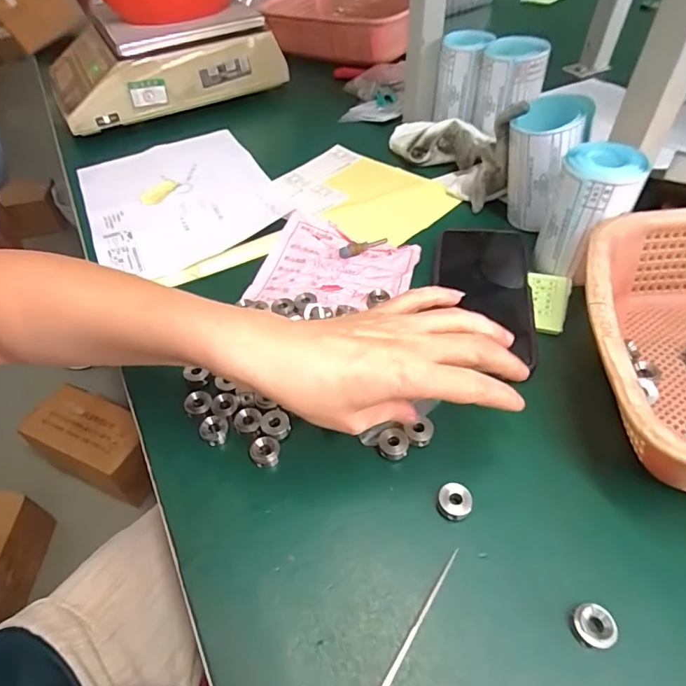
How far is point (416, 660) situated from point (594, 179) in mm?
334

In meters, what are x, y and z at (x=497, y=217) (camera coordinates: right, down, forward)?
(0.158, -0.129, 0.491)

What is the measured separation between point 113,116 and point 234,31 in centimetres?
20.1

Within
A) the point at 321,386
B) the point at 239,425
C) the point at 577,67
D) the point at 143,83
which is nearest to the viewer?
the point at 321,386

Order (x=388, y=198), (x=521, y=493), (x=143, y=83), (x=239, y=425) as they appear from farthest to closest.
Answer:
(x=143, y=83), (x=388, y=198), (x=239, y=425), (x=521, y=493)

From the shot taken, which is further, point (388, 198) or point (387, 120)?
point (387, 120)

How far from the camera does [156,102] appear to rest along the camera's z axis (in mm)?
646

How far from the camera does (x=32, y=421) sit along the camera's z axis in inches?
39.89

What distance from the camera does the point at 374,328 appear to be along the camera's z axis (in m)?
0.248

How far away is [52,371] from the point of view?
4.000ft

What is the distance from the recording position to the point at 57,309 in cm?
24.9

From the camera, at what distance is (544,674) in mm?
227

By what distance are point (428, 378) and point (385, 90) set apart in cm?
59.1

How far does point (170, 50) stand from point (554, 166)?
517 millimetres

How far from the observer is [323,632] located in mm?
241

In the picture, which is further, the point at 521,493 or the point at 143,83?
the point at 143,83

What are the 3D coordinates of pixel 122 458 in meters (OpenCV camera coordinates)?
(-0.458, 0.240, 0.944)

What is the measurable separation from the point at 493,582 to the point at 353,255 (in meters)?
0.301

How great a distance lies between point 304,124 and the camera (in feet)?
2.412

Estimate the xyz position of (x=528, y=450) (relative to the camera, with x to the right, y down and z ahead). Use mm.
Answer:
(121, 71, 307)

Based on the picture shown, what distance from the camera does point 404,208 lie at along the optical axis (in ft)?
1.704

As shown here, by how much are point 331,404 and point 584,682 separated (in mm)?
182

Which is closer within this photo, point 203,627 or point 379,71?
point 203,627
